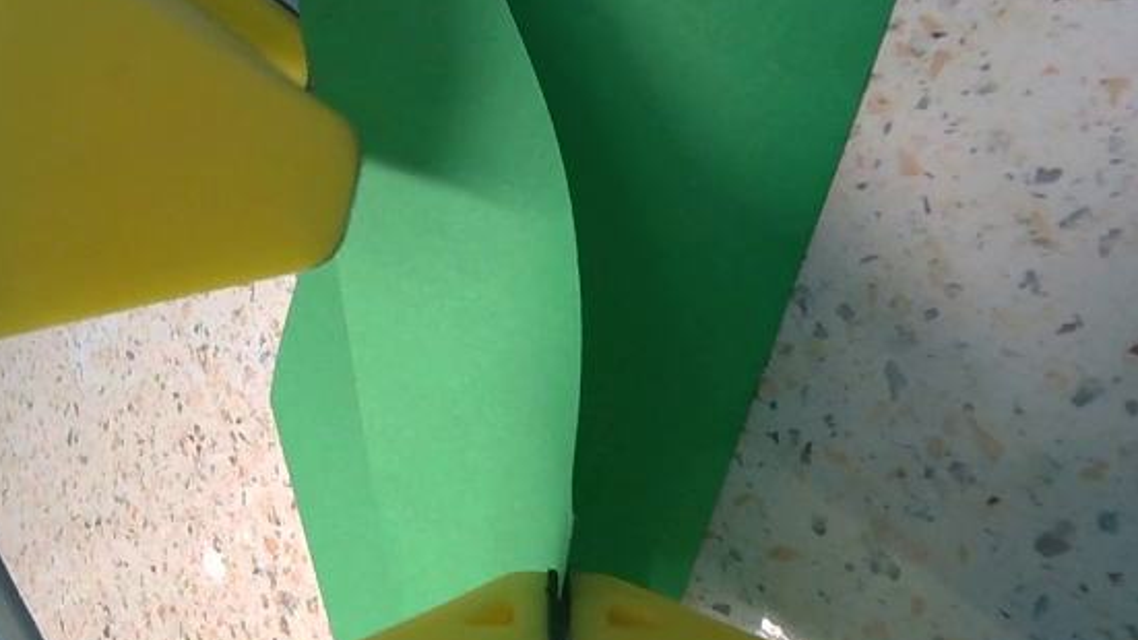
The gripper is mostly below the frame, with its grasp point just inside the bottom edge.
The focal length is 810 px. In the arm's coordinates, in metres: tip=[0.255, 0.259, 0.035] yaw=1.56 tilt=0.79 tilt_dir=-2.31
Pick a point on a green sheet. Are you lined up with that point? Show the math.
Green sheet: at (697, 40)
Going straight down, the gripper lands at: (669, 568)
Gap right in the picture ≈ 0.008 m
Gap up in the picture ≈ 0.071 m
Picture right, in the arm's axes = (cos(yaw), sin(yaw)) = (cos(1.56), sin(1.56)) = (0.011, 1.000)
Picture up, in the arm's axes = (-sin(yaw), cos(yaw)) = (-1.000, 0.011)
Move = gap right · picture right + gap up · picture up = 0.008 · (0.011, 1.000) + 0.071 · (-1.000, 0.011) = (-0.071, 0.009) m
New position = tip + move = (0.255, 0.259) + (-0.071, 0.009) = (0.184, 0.268) m
Distance to move = √((-0.071)² + 0.009²) = 0.072 m
Lined up (within 0.02 m)? 0.072 ≥ 0.02, so no
